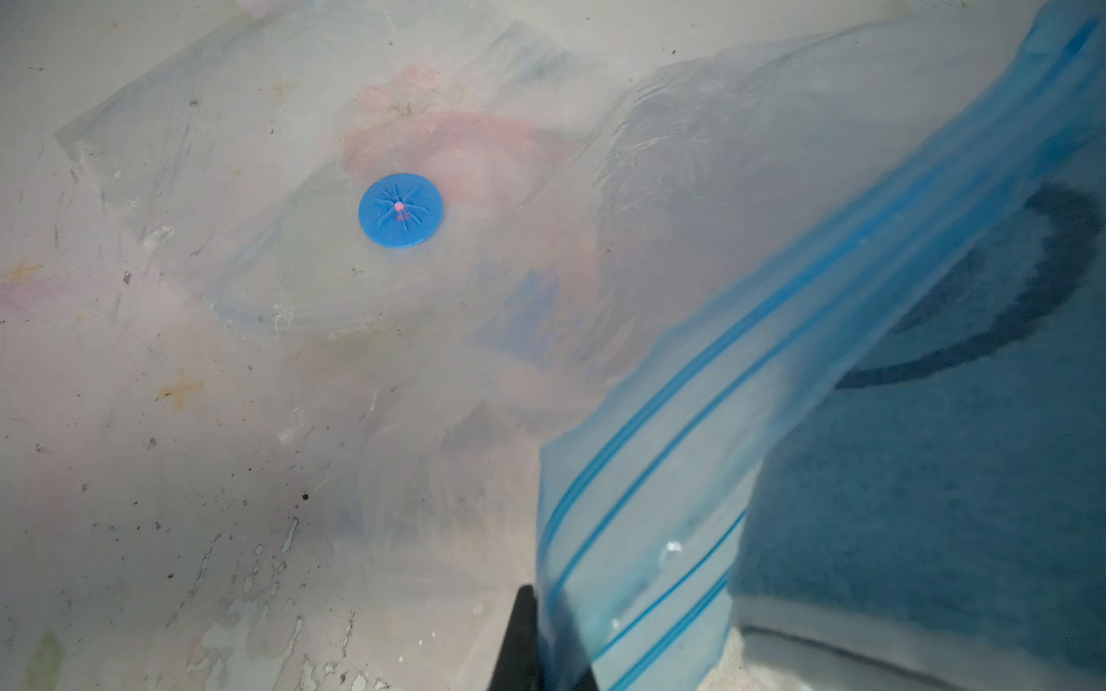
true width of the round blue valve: 5 centimetres.
